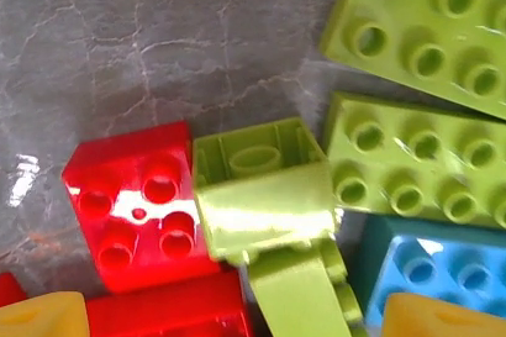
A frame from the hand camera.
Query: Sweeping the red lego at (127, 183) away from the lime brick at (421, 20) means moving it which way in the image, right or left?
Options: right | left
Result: left
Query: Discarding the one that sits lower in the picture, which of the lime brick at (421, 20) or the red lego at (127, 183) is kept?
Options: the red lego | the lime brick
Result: the lime brick
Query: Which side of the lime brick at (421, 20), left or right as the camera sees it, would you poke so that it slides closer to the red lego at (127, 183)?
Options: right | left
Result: right
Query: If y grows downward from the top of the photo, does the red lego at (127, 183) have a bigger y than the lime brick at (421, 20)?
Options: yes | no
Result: yes
